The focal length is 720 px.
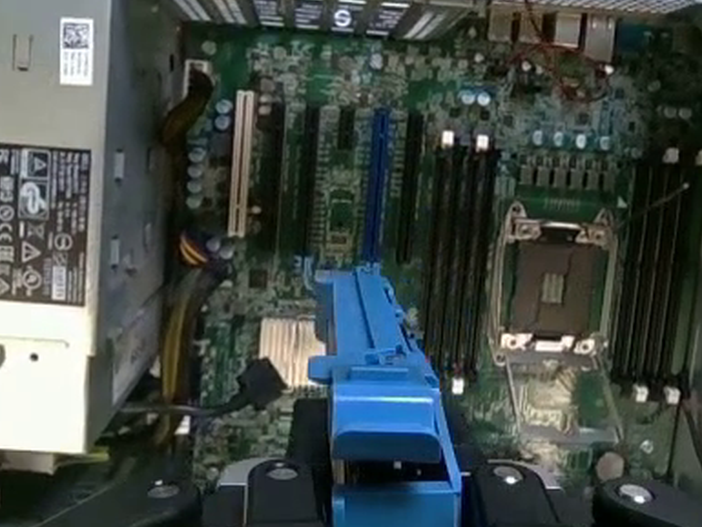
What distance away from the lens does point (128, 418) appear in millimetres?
402

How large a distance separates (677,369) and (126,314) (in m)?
0.344

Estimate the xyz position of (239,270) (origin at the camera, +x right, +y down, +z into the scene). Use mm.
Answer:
(-69, 4, 444)

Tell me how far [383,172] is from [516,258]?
0.099 m

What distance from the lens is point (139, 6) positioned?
1.034ft

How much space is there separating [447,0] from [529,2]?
0.079 m

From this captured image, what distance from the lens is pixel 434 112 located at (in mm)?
435

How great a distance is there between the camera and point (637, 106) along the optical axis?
44.5 cm

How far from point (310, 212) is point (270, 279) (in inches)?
2.01

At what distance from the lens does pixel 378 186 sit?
429mm

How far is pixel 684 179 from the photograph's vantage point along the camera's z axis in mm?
448

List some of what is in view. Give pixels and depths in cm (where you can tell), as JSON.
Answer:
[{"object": "motherboard", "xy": [522, 154], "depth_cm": 44.2}, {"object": "blue carrier", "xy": [378, 382]}]

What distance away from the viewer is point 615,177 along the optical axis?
1.472 ft

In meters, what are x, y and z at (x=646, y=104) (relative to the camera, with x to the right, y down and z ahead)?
(0.182, -0.098, 0.444)

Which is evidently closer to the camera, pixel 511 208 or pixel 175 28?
pixel 175 28

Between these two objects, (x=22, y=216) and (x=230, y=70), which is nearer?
(x=22, y=216)

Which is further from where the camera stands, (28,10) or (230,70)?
(230,70)

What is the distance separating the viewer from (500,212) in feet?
1.467
